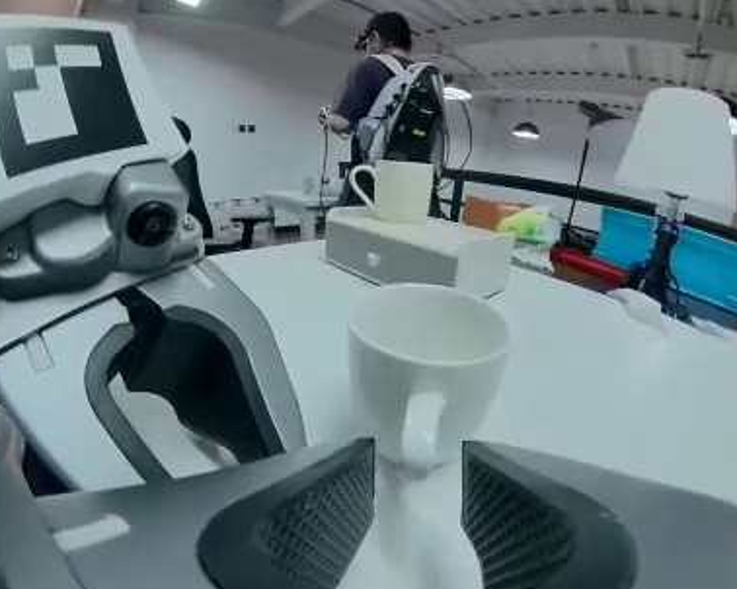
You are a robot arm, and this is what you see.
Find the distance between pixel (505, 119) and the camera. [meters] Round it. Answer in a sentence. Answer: Relative to the camera, pixel (505, 119) sits at a depth of 4.88 metres.
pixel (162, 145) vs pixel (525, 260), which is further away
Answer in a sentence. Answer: Depth comparison of pixel (162, 145) and pixel (525, 260): the farther is pixel (525, 260).
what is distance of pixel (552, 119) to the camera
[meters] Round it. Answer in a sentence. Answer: Pixel (552, 119) sits 4.29 metres from the camera.
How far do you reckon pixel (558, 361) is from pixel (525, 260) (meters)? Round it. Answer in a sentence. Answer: Pixel (558, 361) and pixel (525, 260) are 0.41 metres apart.
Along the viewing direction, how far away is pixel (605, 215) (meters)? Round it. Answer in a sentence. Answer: In camera coordinates, pixel (605, 215) has a depth of 0.59 metres.
